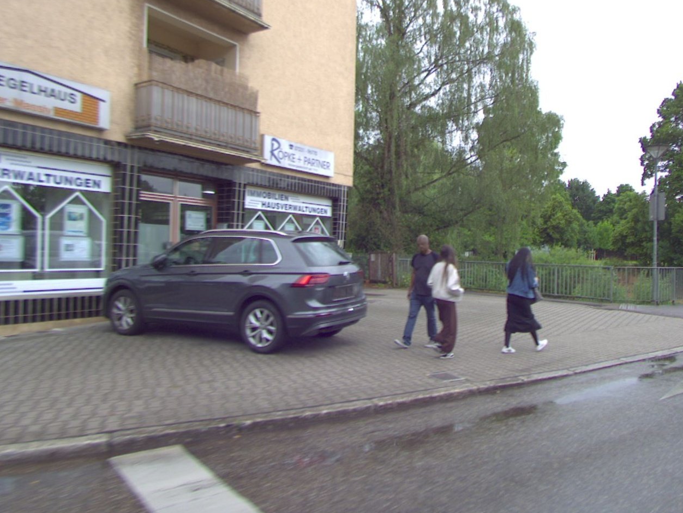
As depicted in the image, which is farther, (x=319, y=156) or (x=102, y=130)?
(x=319, y=156)

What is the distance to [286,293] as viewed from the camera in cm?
722

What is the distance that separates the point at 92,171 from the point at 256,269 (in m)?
4.41

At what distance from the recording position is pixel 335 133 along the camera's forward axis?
49.1ft

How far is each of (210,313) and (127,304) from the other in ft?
5.68

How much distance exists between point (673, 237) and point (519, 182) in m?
41.2

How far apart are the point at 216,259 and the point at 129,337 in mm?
1893

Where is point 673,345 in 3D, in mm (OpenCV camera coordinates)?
(5484, 1417, 8541)

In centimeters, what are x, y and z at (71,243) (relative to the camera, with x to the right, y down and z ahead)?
(-464, -22, 978)

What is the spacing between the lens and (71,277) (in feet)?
34.0

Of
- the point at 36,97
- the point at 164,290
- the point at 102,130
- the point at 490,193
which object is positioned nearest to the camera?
the point at 164,290

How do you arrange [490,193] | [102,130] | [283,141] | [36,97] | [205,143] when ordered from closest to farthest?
1. [36,97]
2. [102,130]
3. [205,143]
4. [283,141]
5. [490,193]

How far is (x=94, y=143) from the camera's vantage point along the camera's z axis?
31.9 ft

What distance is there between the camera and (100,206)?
35.5ft

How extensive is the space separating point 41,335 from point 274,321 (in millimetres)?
3897

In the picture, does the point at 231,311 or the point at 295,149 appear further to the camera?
the point at 295,149

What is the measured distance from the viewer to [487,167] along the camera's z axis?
85.0ft

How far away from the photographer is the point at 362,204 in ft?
87.7

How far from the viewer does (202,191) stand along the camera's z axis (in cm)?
1448

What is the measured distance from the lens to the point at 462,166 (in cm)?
2797

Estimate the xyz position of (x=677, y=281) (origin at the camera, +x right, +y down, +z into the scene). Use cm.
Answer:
(943, 67, 1451)

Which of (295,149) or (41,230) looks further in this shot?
(295,149)

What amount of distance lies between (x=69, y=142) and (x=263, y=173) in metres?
4.44
